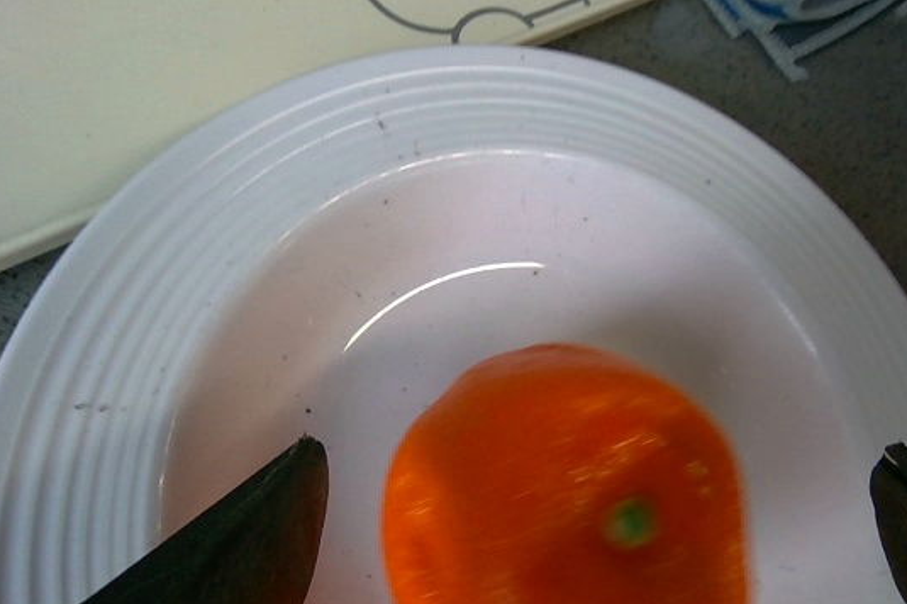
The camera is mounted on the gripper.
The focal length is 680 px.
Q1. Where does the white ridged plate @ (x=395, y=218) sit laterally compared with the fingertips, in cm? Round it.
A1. 4 cm left, roughly.

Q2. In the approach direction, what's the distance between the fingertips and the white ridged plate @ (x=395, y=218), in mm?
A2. 77 mm more.

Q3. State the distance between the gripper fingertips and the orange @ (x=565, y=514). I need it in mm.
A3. I'd put it at 14 mm.

